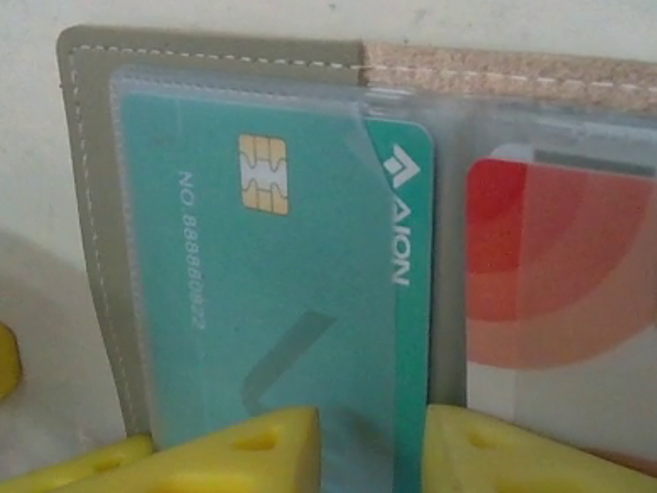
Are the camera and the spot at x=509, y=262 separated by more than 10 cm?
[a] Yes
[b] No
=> [b] No
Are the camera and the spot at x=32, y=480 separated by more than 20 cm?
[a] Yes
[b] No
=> [b] No
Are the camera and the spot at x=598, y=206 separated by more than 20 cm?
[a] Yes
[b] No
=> [b] No
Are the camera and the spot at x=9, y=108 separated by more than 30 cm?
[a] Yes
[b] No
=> [b] No
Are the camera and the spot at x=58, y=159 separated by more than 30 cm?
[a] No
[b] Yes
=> [a] No
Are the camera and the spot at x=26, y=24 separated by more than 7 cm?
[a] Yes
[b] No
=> [a] Yes
